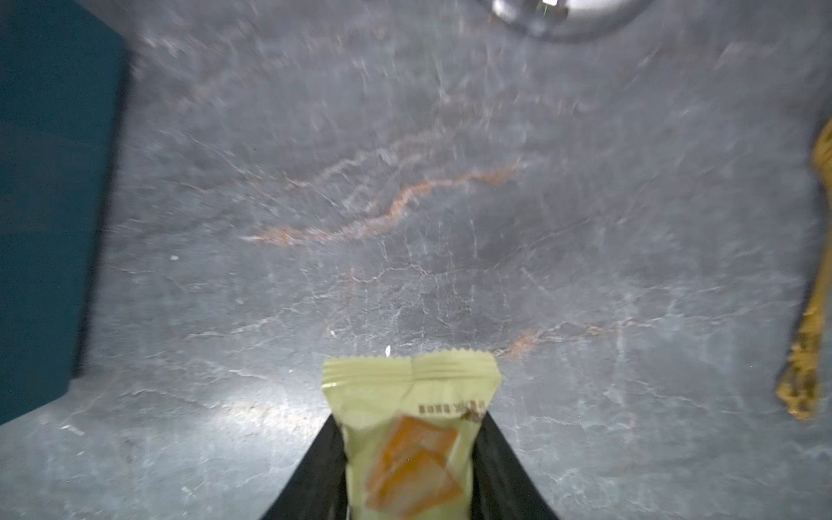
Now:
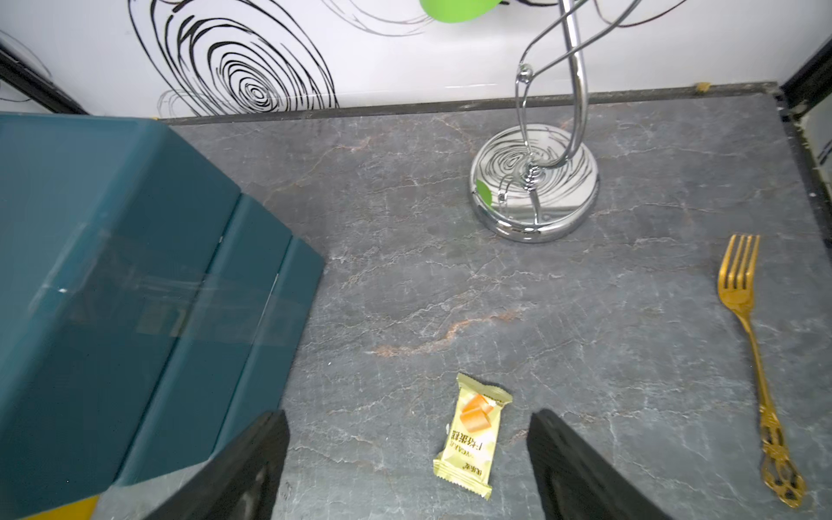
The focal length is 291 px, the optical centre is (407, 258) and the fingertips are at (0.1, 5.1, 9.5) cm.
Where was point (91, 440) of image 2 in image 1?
out of view
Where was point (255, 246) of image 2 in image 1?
out of view
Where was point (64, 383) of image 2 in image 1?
out of view
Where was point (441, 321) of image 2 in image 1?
[381, 183]
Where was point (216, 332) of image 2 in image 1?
out of view
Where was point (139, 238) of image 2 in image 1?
out of view
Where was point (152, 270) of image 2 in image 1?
out of view
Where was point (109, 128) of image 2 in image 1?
out of view
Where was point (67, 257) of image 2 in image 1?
out of view
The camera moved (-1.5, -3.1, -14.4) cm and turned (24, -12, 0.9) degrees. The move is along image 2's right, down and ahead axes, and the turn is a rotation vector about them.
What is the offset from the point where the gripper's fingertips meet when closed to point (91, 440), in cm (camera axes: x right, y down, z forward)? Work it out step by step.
Match in image 1: out of view, so can't triangulate
Estimated depth ~ 16.4 cm
Right of the camera ~ -17.9 cm
Down from the camera ~ 9.6 cm
Offset = (right, down, depth) - fingertips = (-17.9, 9.6, 16.4) - (0.1, 5.1, 9.5) = (-18.0, 4.5, 6.9) cm
Between the fingers? no
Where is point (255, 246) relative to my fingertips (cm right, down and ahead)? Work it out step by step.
Match in image 1: out of view, so can't triangulate
Estimated depth ~ 25.5 cm
Right of the camera = (x - centre x) * depth / focal length = (255 - 407) * 25.5 / 291 = -13.3 cm
Down from the camera = (y - centre y) * depth / focal length = (246 - 258) * 25.5 / 291 = -1.1 cm
Offset = (right, down, depth) - fingertips = (-13.3, -1.1, 25.5) - (0.1, 5.1, 9.5) = (-13.4, -6.2, 16.0) cm
Between the fingers? no
